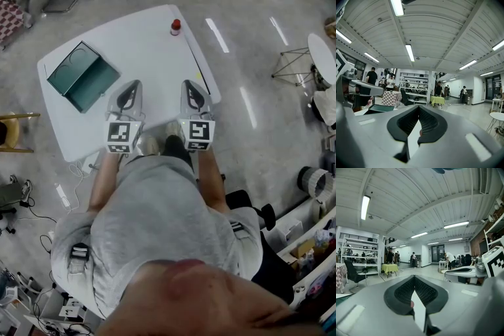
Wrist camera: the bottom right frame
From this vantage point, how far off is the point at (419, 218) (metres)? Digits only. 2.308
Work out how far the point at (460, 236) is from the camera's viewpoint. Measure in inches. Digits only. 168.4
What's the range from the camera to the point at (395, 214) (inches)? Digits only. 71.6
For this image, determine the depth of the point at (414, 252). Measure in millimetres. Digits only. 5714
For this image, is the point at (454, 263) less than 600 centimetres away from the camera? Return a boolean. True
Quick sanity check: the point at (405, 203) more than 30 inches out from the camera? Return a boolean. True
